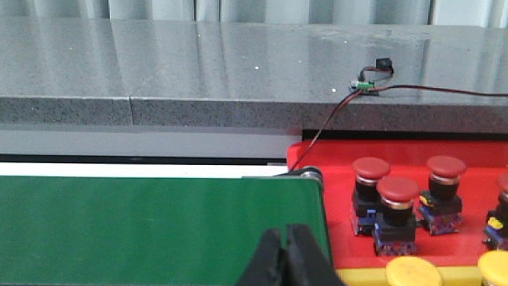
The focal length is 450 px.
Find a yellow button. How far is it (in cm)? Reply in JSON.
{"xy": [411, 275], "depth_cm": 29.8}
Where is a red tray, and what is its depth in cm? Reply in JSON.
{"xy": [489, 159], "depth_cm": 60.1}
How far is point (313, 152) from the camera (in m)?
0.598
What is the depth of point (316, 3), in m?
1.184
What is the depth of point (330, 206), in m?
0.514
